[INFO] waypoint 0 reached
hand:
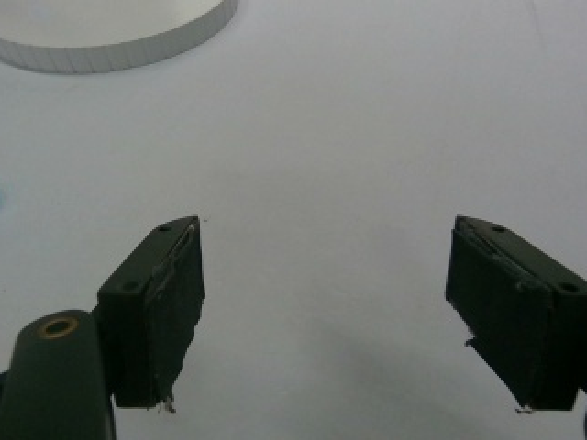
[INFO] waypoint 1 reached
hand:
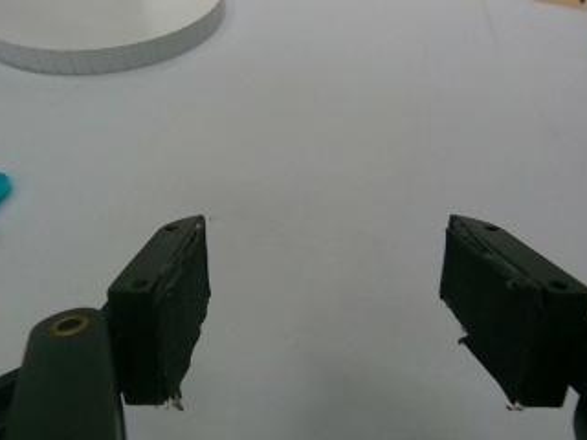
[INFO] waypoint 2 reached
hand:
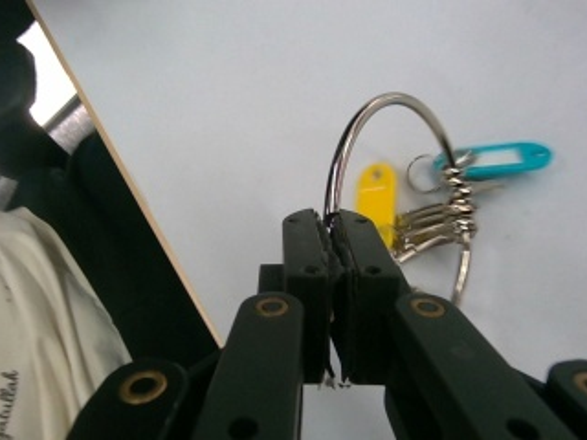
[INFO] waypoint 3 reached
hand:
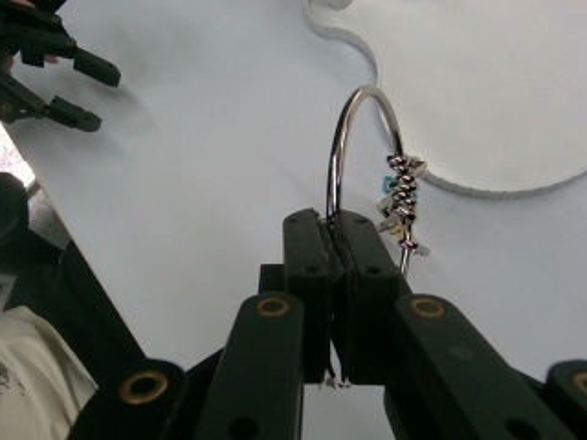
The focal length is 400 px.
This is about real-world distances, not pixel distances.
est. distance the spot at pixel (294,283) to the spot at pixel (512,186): 233 millimeters
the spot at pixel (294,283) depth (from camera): 79 millimeters
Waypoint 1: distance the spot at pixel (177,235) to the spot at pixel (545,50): 315 millimeters
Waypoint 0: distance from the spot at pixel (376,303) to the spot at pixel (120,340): 99 millimeters
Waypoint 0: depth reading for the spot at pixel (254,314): 142 millimeters
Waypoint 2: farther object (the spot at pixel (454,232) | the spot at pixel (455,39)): the spot at pixel (455,39)
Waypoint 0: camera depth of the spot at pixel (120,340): 67 millimeters
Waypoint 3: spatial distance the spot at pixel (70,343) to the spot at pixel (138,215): 213 millimeters
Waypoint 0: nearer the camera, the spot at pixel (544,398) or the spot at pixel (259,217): the spot at pixel (544,398)
